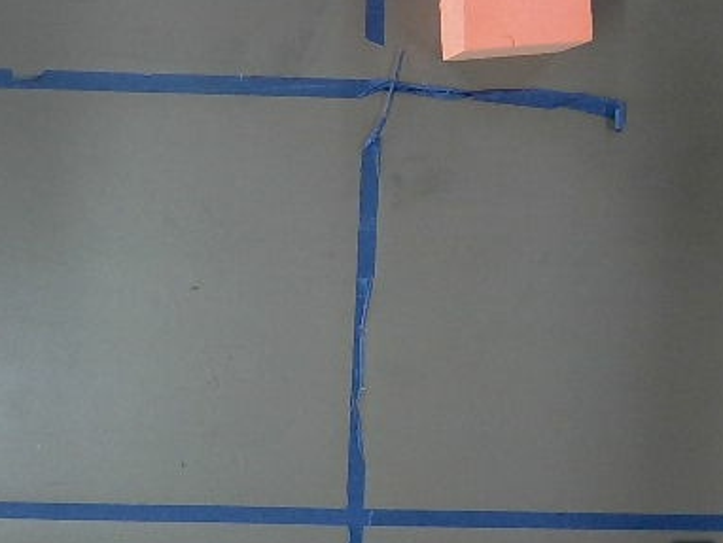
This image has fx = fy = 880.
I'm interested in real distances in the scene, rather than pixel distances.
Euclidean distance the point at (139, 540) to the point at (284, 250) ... 18.5cm
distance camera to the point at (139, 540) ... 49.7cm
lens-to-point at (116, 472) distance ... 48.9cm
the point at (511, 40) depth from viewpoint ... 40.5cm
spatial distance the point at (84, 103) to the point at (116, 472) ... 20.4cm
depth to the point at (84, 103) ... 45.6cm
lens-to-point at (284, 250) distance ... 47.5cm
